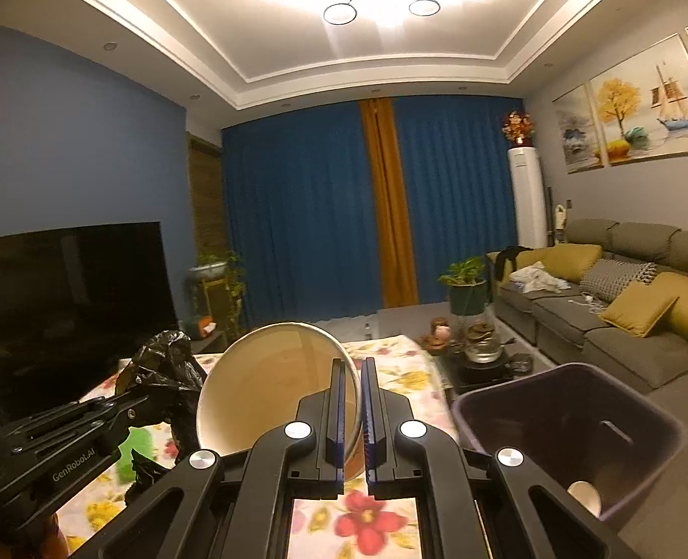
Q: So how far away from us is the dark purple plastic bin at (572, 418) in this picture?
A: Maybe 0.33 m.
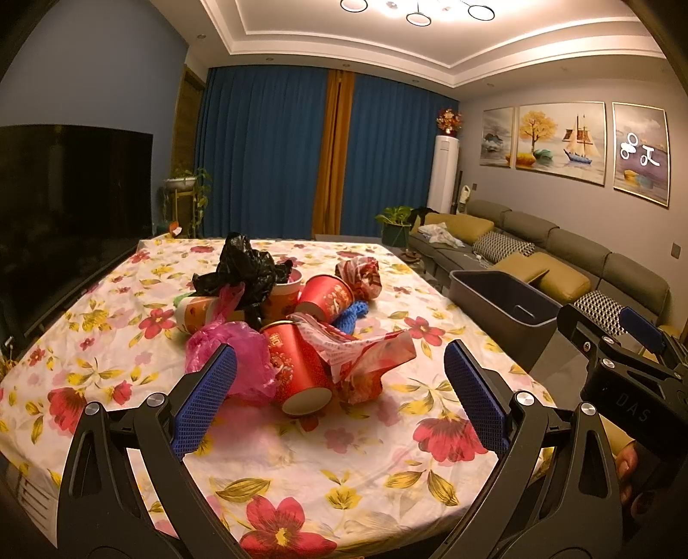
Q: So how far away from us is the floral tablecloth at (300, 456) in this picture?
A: Maybe 0.19 m.
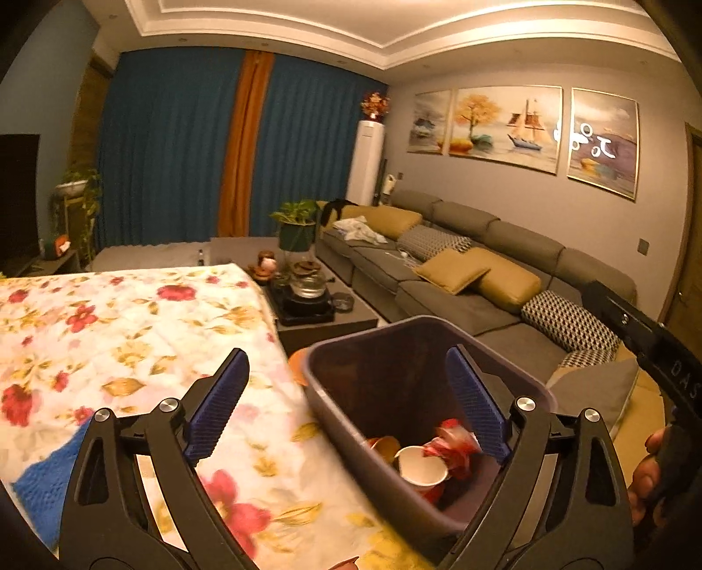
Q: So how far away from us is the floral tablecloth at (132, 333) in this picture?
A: Maybe 0.27 m.
